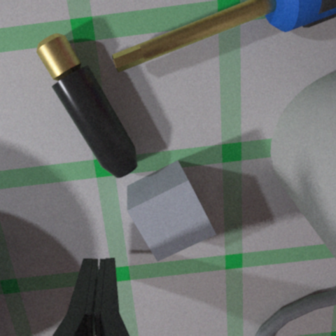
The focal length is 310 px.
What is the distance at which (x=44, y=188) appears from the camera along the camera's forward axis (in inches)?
5.04

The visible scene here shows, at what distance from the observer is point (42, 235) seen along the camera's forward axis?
135mm

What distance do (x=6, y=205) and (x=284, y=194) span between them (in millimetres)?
122

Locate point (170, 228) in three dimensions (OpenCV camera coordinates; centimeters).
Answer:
(0.1, 2.2, 11.4)

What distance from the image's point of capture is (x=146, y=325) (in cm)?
15.7

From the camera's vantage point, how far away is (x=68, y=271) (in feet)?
0.467

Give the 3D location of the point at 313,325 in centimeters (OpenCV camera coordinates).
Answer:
(7.4, 8.2, 16.9)

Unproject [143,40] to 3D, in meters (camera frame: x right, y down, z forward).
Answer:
(-0.009, -0.048, 0.115)

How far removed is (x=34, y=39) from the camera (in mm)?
110

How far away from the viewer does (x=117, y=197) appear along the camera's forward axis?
0.134m

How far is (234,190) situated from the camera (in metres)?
0.139

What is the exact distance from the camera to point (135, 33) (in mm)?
114

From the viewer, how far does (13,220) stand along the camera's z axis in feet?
0.429
